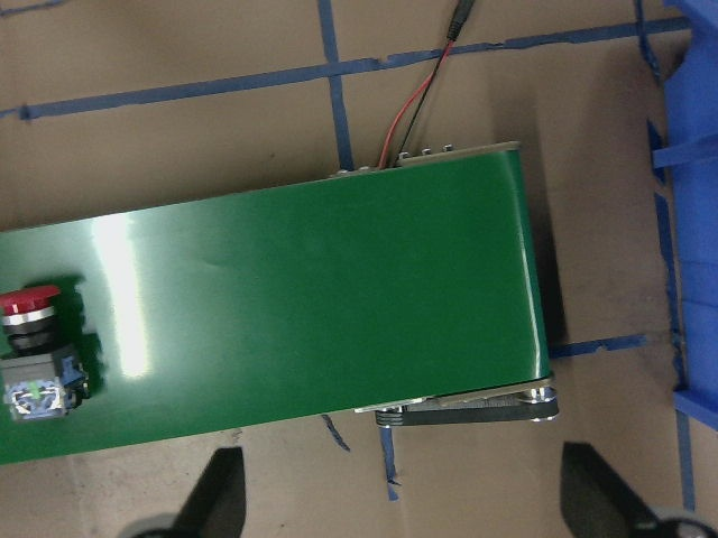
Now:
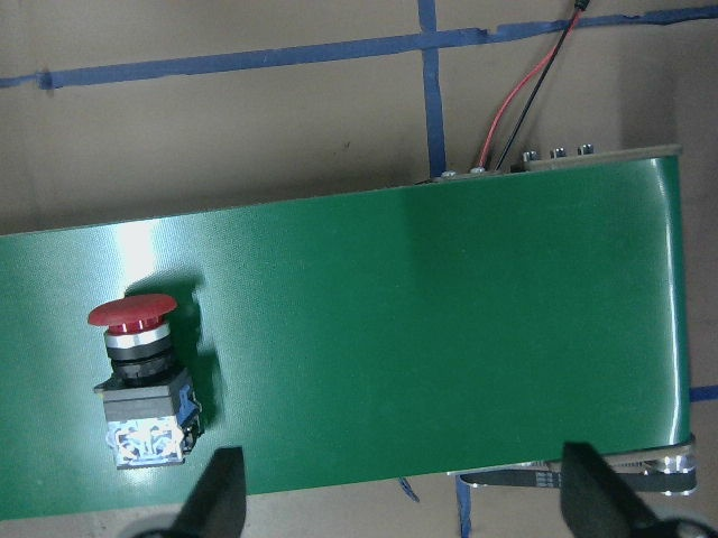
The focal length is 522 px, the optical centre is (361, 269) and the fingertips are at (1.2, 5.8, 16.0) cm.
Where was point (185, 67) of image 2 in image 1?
[138, 98]
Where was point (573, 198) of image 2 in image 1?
[438, 187]
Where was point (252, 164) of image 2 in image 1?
[195, 174]
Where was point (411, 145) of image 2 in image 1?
[324, 153]
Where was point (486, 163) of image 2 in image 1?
[385, 164]
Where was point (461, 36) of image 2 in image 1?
[359, 65]
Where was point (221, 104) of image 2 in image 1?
[167, 127]
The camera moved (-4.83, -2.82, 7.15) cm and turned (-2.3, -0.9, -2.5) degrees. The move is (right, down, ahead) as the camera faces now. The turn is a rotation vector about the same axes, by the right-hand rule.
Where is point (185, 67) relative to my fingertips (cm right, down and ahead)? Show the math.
Match in image 1: (138, 98)
Lens distortion: small
Corrected for the turn = (138, 98) rotated by (2.3, 0.9, 2.5) degrees = (153, 66)
Parallax in x = 153 - 185 = -32 px
Pixels from centre = 153 - 361 = -208 px
Depth = (focal length * move right - pixels from centre * move ahead) / parallax = (522 * (-4.83) - (-208) * 7.15) / (-32) = (-2521.26 - (-1487.2)) / (-32) = -1034.06 / (-32) = 32.3 cm
Right of the camera = (x - centre x) * depth / focal length = (185 - 361) * 32.3 / 522 = -10.9 cm
Down from the camera = (y - centre y) * depth / focal length = (67 - 269) * 32.3 / 522 = -12.5 cm
From the fingertips = (right, down, depth) - fingertips = (-10.9, -12.5, 32.3) - (1.2, 5.8, 16.0) = (-12.1, -18.3, 16.3) cm
Would closing now pinch that exact spot? no
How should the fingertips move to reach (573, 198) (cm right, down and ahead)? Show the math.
Match in image 1: (438, 187)
Lens distortion: small
Corrected for the turn = (438, 187) rotated by (2.3, 0.9, 2.5) degrees = (451, 169)
Parallax in x = 451 - 573 = -122 px
Pixels from centre = 451 - 361 = 90 px
Depth = (focal length * move right - pixels from centre * move ahead) / parallax = (522 * (-4.83) - 90 * 7.15) / (-122) = (-2521.26 - 643.5) / (-122) = -3164.76 / (-122) = 25.9 cm
Right of the camera = (x - centre x) * depth / focal length = (573 - 361) * 25.9 / 522 = 10.5 cm
Down from the camera = (y - centre y) * depth / focal length = (198 - 269) * 25.9 / 522 = -3.5 cm
From the fingertips = (right, down, depth) - fingertips = (10.5, -3.5, 25.9) - (1.2, 5.8, 16.0) = (9.3, -9.3, 9.9) cm
Would closing now pinch that exact spot? no
